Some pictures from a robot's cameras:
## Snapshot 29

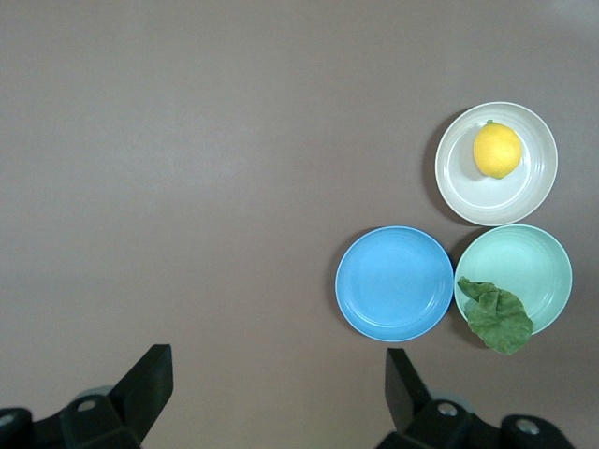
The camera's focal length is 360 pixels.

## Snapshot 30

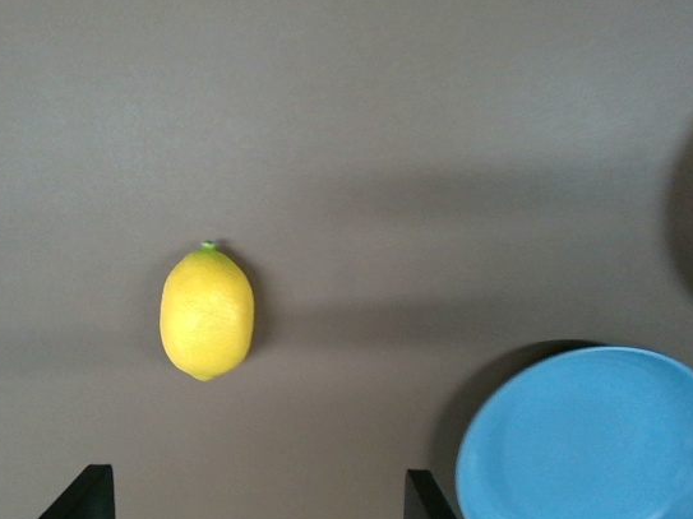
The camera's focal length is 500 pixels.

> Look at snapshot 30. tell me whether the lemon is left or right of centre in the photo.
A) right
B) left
B
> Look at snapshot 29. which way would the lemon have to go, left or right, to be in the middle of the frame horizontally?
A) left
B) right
A
